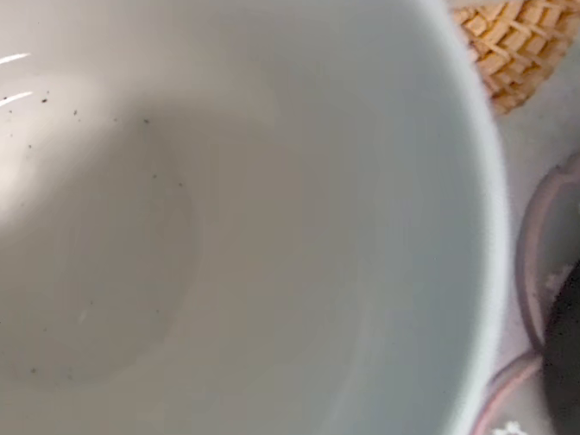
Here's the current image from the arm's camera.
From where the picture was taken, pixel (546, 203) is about 7.9 inches away.
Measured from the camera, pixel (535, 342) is 7.8 inches away.
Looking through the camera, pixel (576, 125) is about 8.1 inches away.
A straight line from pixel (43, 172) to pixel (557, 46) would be 5.7 inches long.
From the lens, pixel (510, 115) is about 7.8 inches away.
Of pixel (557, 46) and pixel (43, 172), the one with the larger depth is pixel (557, 46).
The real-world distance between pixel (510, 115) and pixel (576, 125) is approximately 0.8 inches.
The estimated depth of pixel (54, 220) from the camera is 5.0 inches.
